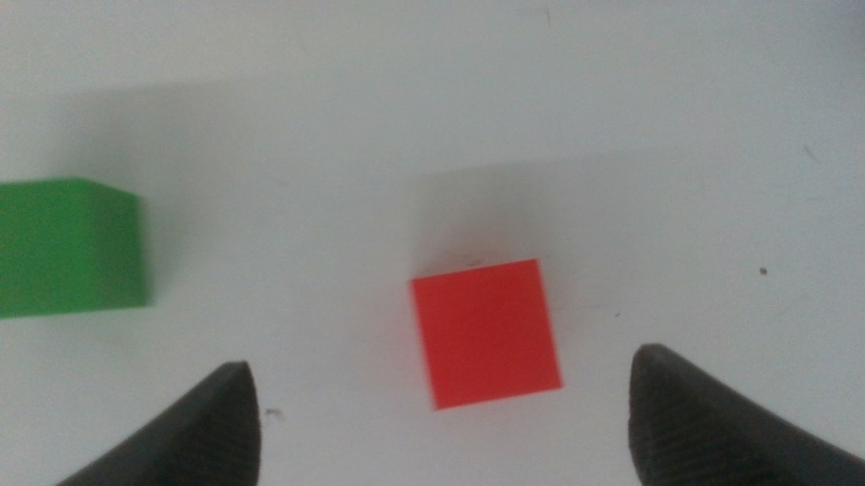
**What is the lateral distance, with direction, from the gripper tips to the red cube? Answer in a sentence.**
The side offset from the fingertips to the red cube works out to 1.6 cm right.

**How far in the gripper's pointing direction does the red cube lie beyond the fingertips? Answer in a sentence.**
To be level with the red cube, the gripper must still advance 9.7 cm.

